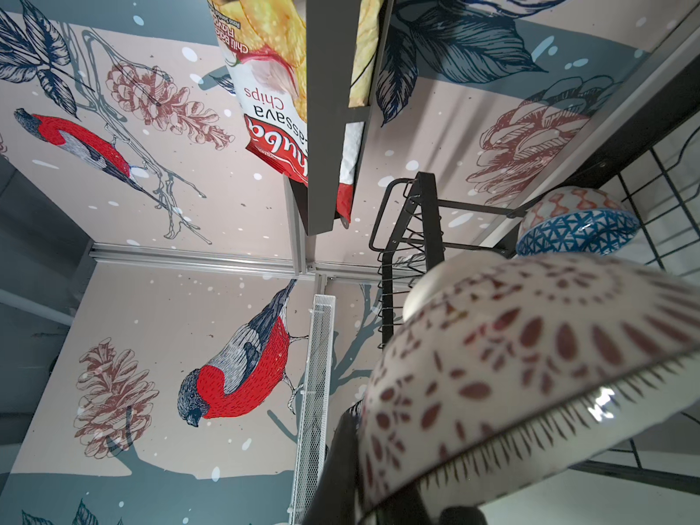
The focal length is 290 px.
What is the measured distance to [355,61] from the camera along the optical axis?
0.715 feet

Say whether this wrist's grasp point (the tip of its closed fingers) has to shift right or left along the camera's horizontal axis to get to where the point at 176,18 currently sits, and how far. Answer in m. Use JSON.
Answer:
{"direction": "left", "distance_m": 0.208}

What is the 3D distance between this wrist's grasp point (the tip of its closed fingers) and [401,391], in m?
0.038

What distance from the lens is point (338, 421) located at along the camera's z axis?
2.410 feet

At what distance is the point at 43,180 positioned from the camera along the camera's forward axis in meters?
0.615

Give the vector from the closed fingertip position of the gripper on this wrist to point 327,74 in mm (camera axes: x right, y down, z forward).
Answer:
(-21, -180, 124)

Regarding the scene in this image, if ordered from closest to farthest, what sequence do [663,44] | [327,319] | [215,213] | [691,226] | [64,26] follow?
[691,226], [663,44], [64,26], [215,213], [327,319]

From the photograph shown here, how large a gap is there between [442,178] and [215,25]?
0.413m

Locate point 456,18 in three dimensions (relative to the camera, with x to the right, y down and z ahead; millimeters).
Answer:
(123, -264, 330)

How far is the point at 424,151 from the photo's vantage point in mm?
500

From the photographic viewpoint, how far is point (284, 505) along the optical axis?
0.658 m

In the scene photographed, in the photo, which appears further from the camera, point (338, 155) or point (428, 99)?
point (428, 99)

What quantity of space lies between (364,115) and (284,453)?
0.709 metres

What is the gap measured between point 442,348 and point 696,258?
13.28 inches

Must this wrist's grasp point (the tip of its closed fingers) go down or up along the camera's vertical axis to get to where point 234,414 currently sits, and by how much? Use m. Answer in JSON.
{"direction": "down", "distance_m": 0.287}

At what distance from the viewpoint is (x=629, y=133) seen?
0.902ft

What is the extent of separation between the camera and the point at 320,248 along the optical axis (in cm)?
79.9

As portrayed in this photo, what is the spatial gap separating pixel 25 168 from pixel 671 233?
983mm

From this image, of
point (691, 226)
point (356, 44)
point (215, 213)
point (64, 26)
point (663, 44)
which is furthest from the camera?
point (215, 213)

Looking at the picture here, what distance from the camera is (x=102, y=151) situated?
544 millimetres

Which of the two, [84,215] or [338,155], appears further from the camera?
[84,215]

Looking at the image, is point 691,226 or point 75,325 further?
point 75,325

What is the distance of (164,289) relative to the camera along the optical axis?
808mm

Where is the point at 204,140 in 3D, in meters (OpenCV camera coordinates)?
(-0.244, -0.193, 0.511)

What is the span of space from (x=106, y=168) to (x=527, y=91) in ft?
2.395

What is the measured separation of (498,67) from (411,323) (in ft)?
1.393

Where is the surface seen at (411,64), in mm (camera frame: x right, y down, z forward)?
(81, -243, 379)
